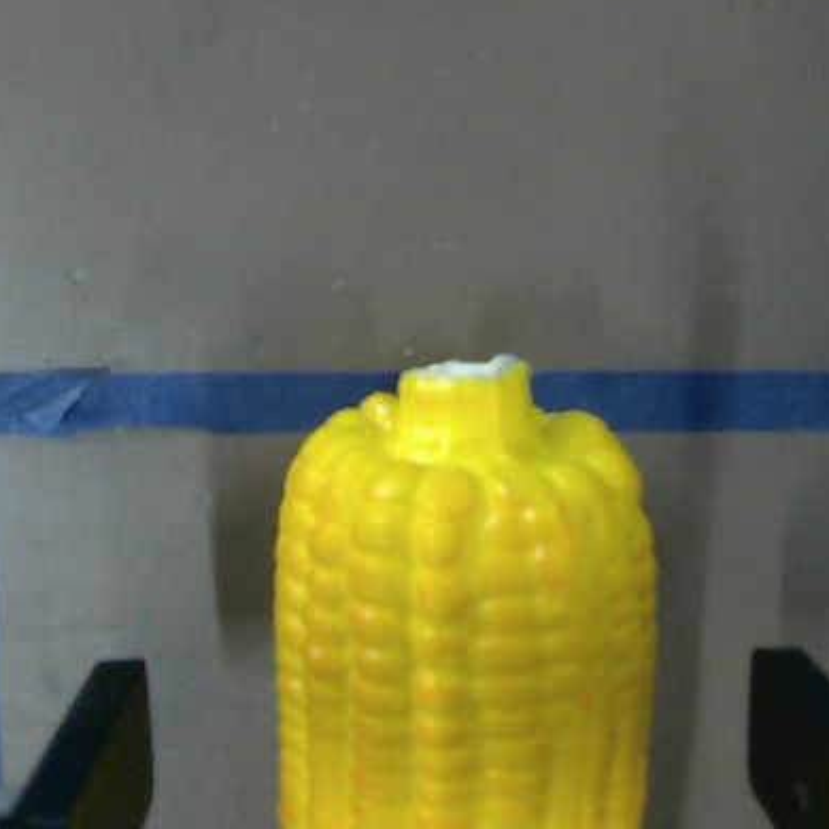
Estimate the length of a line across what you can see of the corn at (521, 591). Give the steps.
Actual span ≈ 5.0 cm
Edge pixels: (275, 591), (655, 591)
Span in pixels = 655 - 275 = 380 px
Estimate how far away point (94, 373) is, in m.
0.15
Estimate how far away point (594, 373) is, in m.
0.15
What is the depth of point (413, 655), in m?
0.12
